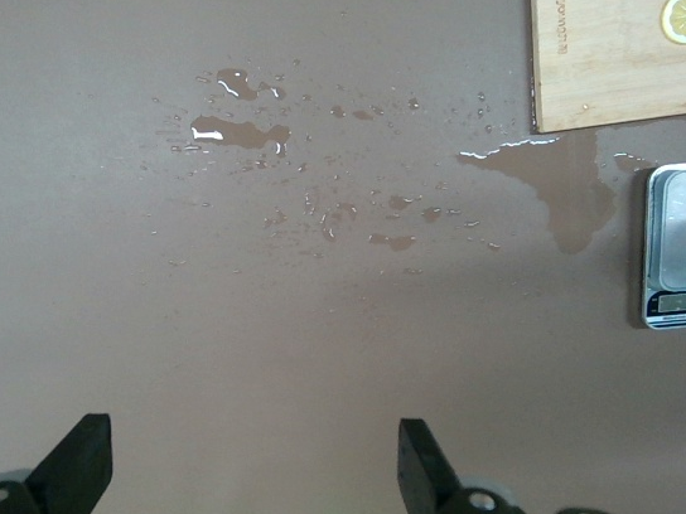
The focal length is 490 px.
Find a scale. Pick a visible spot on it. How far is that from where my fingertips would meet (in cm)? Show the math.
Where the fingertips would meet: at (255, 445), depth ≈ 16.4 cm
Scale: at (665, 246), depth ≈ 57.0 cm
Forward = object depth − fingertip depth = 57.0 − 16.4 = 40.6 cm
Right of the fingertips ≈ 45.6 cm
Down from the fingertips ≈ -8.0 cm
Distance = √(forward² + right² + down²) = √(40.6² + 45.6² + (-8.0)²) = 61.6 cm
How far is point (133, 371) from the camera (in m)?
0.639
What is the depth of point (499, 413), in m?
0.649
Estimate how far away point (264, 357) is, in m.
0.636
